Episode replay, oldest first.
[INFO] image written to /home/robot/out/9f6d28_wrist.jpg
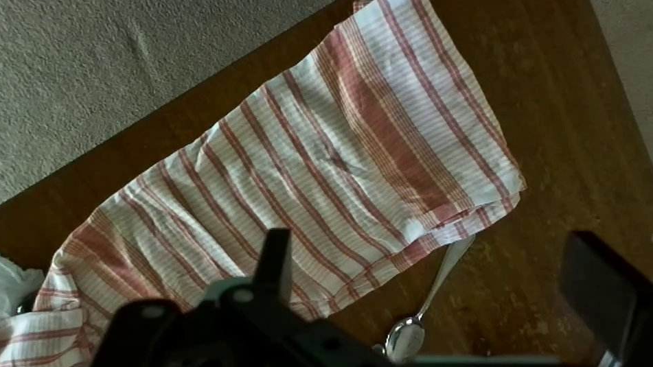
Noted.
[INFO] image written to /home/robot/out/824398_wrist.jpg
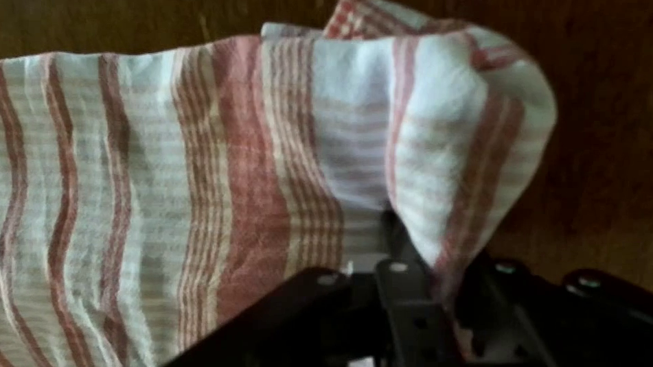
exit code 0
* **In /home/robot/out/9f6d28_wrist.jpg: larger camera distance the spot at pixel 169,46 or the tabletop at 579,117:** The spot at pixel 169,46.
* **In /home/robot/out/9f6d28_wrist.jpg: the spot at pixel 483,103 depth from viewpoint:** 0.521 meters.
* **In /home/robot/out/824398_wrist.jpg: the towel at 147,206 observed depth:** 0.195 meters.
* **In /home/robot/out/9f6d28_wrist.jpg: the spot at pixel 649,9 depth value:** 1.176 meters.
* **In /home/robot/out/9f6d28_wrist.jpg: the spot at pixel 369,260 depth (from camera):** 0.585 meters.
